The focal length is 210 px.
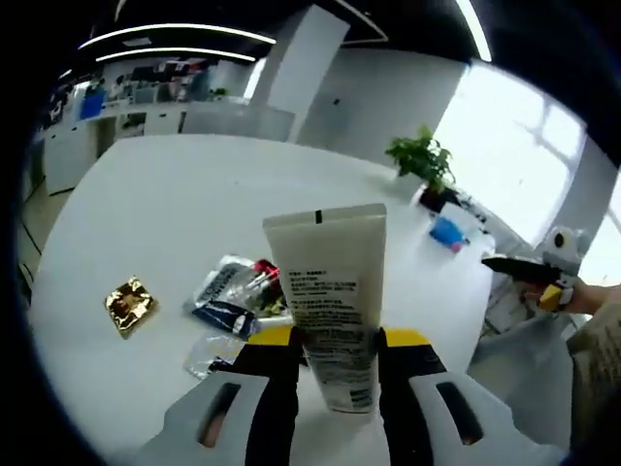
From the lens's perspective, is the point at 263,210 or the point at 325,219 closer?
the point at 325,219

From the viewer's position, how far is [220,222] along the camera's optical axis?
12.47 inches

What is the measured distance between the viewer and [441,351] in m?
0.257

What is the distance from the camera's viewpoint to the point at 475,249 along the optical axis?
2.633ft

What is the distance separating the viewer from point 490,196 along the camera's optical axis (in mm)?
1703

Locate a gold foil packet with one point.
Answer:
(130, 302)

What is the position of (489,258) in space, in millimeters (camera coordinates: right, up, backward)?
(250, -31, -253)

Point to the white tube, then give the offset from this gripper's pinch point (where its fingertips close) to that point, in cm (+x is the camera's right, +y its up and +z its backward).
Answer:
[328, 311], offset (0.1, 1.6, 3.1)

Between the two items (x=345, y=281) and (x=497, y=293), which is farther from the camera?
(x=497, y=293)

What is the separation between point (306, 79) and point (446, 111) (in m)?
1.773

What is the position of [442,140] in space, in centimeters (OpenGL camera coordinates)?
(128.9, 113.7, -191.9)

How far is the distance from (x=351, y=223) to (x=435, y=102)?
8.823 feet

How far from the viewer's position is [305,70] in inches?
75.46

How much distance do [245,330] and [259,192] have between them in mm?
342

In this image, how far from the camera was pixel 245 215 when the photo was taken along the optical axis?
36.2cm

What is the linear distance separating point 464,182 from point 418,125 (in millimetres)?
862

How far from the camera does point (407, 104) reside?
2051mm

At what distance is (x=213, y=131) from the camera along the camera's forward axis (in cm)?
87.8
